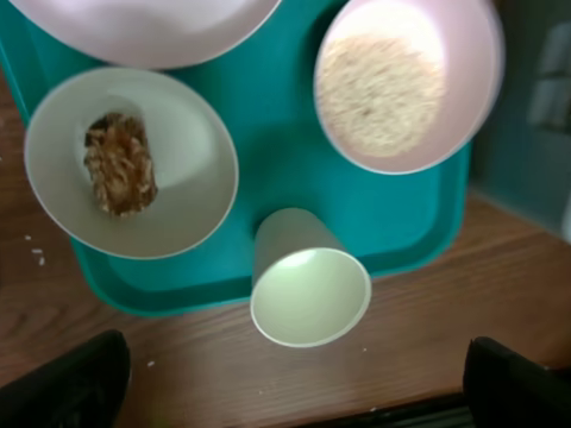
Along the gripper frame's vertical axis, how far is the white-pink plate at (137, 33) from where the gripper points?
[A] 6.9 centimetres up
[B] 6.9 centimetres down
[A]
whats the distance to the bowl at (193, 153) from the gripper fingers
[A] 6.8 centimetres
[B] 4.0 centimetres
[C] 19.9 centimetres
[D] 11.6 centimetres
[C]
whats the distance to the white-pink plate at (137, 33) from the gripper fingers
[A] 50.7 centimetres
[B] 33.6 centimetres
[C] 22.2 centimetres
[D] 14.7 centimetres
[C]
